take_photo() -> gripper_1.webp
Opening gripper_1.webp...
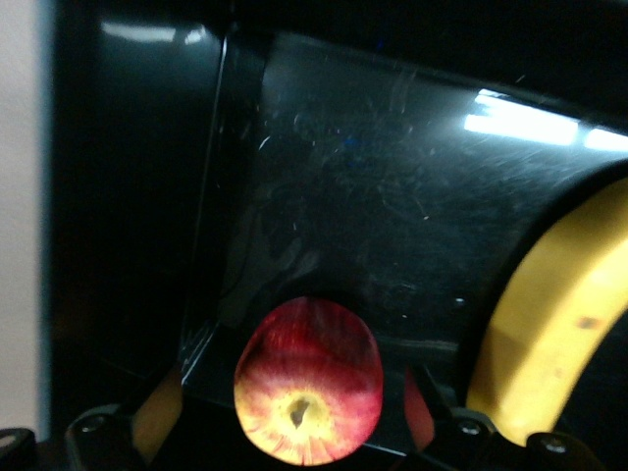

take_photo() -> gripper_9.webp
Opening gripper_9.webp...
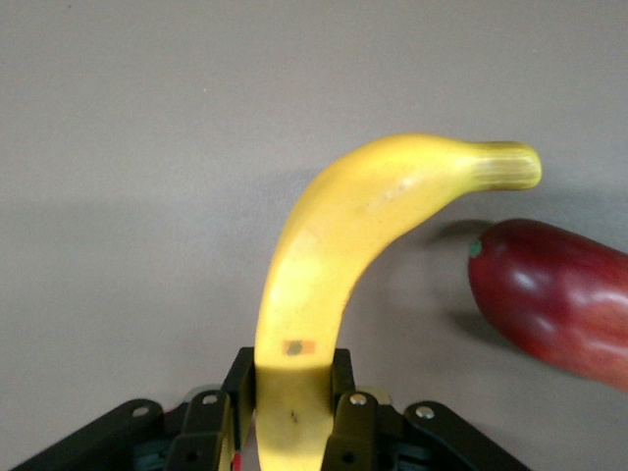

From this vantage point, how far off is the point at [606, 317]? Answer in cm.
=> 16.3 cm
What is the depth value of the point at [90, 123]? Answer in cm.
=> 26.9 cm
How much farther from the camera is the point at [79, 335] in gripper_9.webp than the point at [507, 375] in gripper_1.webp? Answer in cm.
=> 10.4 cm
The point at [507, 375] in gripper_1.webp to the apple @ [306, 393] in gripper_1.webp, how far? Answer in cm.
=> 9.7 cm
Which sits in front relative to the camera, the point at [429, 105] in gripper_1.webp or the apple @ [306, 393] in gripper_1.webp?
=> the apple @ [306, 393] in gripper_1.webp
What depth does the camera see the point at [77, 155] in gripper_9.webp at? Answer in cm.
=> 27.2 cm
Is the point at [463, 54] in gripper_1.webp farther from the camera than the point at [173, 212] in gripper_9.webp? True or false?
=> false
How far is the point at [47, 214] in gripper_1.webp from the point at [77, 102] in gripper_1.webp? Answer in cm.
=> 3.3 cm
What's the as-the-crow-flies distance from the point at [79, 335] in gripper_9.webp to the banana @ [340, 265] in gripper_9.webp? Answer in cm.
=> 24.5 cm
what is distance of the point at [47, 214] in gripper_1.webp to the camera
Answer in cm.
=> 10.9 cm
